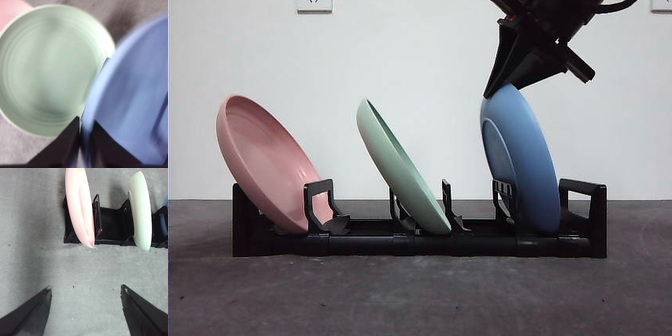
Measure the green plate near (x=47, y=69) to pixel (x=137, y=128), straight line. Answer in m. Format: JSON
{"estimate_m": 0.160}
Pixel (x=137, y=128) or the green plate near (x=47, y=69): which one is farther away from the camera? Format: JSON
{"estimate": "green plate near (x=47, y=69)"}
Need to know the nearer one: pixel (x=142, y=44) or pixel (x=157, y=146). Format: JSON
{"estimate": "pixel (x=142, y=44)"}
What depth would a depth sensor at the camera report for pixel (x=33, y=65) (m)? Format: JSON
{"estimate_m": 0.243}
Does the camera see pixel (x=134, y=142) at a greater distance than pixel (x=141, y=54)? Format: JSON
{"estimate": true}
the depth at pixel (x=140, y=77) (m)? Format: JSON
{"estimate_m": 0.153}
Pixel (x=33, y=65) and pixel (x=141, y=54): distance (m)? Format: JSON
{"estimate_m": 0.164}
